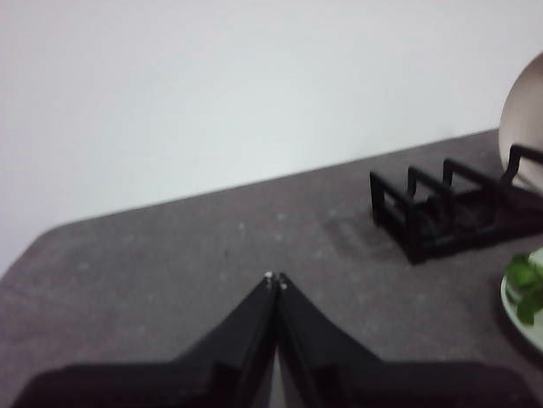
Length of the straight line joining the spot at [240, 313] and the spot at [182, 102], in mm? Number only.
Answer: 701
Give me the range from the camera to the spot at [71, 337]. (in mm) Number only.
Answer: 444
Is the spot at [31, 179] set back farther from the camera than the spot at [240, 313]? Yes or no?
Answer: Yes.
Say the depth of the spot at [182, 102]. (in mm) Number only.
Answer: 748
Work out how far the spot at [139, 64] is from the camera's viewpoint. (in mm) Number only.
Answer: 716
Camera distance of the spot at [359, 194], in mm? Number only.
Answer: 664
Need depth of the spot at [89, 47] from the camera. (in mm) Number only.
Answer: 696
